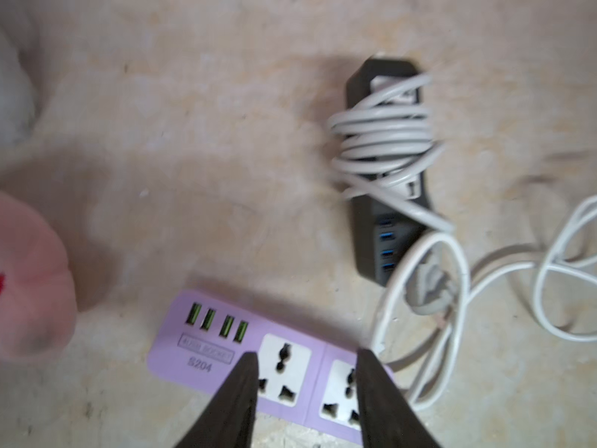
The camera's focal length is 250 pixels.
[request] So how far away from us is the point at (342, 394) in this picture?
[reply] About 17.0 cm
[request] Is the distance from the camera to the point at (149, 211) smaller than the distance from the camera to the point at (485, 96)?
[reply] Yep
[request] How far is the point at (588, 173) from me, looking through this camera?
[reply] About 29.2 cm
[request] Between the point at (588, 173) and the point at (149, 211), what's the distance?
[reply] About 47.6 cm
